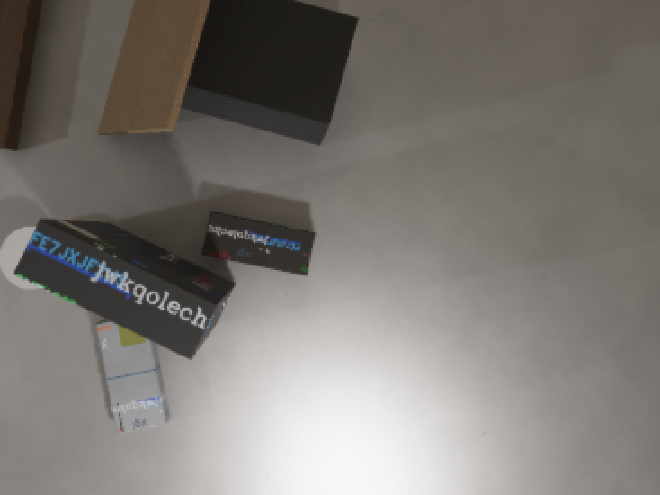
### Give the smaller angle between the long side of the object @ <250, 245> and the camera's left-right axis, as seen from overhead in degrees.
12 degrees.

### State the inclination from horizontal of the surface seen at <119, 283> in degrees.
0 degrees.

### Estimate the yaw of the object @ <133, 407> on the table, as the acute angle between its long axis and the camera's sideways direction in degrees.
78 degrees.

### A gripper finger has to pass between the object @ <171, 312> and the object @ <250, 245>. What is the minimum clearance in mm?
9 millimeters.

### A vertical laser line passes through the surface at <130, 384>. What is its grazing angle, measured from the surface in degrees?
90 degrees.

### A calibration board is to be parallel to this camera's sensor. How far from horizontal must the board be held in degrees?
5 degrees.

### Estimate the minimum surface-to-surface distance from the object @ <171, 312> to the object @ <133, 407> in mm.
12 millimeters.

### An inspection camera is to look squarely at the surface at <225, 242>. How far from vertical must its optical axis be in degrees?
0 degrees.

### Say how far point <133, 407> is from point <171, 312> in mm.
141 millimeters.

